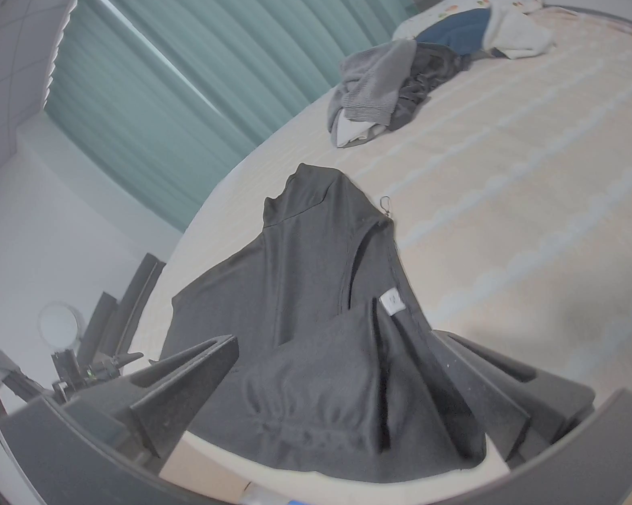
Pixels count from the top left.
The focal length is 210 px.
The real-world distance between the spot at (490, 388) and the spot at (304, 227) is approximately 0.272 m.
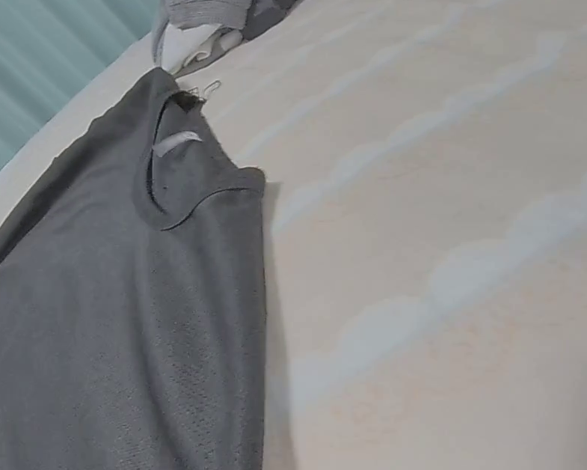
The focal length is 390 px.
The real-world distance between the spot at (19, 391) and the spot at (274, 227) is approximately 0.175 m.
